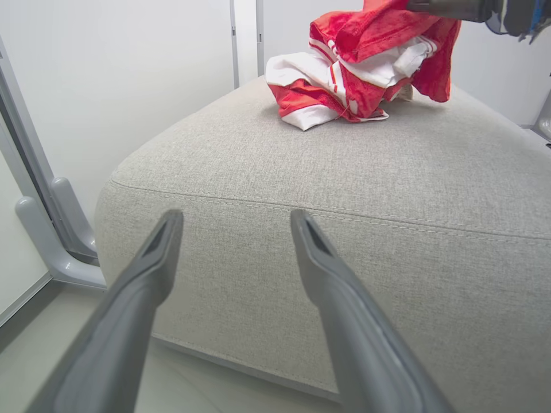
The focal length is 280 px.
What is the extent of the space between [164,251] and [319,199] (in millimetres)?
191

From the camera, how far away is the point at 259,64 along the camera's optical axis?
136.6 cm

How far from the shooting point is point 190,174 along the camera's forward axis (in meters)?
0.295

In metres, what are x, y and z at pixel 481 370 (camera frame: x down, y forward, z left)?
(0.140, 0.252, -0.175)

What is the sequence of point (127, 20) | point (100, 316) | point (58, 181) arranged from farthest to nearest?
point (127, 20) > point (58, 181) > point (100, 316)

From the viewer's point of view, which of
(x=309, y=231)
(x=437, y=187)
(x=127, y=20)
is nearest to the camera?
(x=309, y=231)

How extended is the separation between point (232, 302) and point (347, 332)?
24.6 centimetres

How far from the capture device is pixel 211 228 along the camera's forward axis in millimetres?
271

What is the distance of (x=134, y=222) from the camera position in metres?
0.295

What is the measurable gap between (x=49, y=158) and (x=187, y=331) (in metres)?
0.447

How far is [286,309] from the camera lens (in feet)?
0.913

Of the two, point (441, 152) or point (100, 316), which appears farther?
point (441, 152)

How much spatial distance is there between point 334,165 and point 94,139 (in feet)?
1.932

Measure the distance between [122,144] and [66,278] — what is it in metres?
0.354

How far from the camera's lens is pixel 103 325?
0.192 feet

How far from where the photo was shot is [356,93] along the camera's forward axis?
32.5 centimetres

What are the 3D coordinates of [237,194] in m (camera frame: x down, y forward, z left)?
(-0.012, 0.272, 0.036)

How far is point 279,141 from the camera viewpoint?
1.048 feet

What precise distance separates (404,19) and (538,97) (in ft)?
3.872

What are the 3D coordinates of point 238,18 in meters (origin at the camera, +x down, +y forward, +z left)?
(-0.887, 1.268, 0.170)

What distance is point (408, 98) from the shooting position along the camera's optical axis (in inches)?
15.97

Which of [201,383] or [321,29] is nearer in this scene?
[321,29]
